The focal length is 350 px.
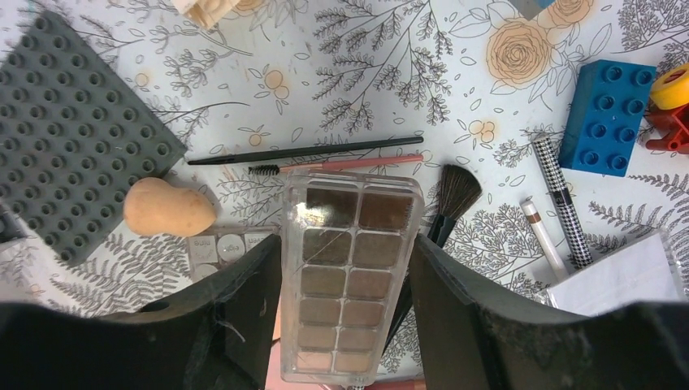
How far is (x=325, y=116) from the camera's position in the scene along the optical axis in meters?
0.235

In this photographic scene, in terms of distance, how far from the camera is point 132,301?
0.885 feet

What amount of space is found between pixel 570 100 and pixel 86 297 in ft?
1.238

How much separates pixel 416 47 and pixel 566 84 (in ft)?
0.319

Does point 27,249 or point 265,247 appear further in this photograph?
point 27,249

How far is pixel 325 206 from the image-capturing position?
14.0 cm

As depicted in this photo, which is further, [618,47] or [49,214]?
[49,214]

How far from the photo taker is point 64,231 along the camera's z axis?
0.251 meters

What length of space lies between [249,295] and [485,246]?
0.188 meters

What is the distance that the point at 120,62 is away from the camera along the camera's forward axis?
0.241 m

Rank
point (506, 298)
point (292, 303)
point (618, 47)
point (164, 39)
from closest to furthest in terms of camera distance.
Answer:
point (506, 298) < point (292, 303) < point (618, 47) < point (164, 39)

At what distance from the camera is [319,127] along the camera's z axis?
0.775 ft

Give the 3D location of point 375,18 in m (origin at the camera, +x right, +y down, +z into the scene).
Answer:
(0.018, -0.115, 0.223)

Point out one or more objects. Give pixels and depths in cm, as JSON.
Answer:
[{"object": "grey studded plate", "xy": [65, 138], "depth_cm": 24.5}, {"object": "thin brushes", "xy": [309, 149], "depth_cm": 23.5}, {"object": "blue brick", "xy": [605, 118], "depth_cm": 20.3}, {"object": "sponge", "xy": [168, 210], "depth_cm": 22.1}, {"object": "fan brush", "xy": [453, 198], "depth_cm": 23.1}]

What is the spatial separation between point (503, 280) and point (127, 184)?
0.268 meters

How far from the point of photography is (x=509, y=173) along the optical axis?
231 millimetres

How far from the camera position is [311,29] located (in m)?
0.227

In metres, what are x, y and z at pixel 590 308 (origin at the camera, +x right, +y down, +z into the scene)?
(0.158, 0.071, 0.227)
